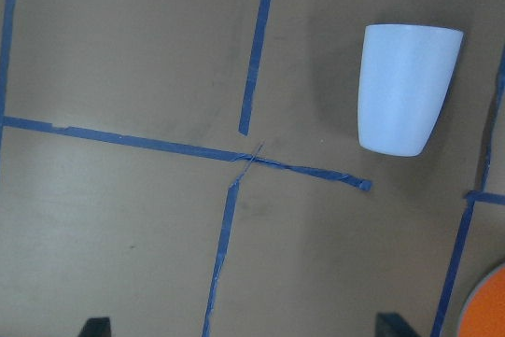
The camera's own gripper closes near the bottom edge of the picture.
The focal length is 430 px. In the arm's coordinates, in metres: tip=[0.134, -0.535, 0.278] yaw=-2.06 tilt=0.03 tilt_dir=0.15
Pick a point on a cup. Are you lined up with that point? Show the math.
Cup: pixel (408, 60)
Where the gripper would land: (226, 200)
Offset right in the image ≈ 0.152 m
Offset up in the image ≈ 0.125 m
Image right, in the arm's axes = (cos(yaw), sin(yaw)) = (cos(-2.06), sin(-2.06)) = (-0.470, -0.883)
Image up, in the arm's axes = (-sin(yaw), cos(yaw)) = (0.883, -0.470)
Move = offset right × image right + offset up × image up = 0.152 × (-0.470, -0.883) + 0.125 × (0.883, -0.470) = (0.039, -0.193) m
Target = tip + move = (0.134, -0.535) + (0.039, -0.193) = (0.173, -0.728) m
Length of the move = √(0.039² + (-0.193)²) = 0.197 m
Lined up (within 0.02 m)? 0.197 ≥ 0.02, so no
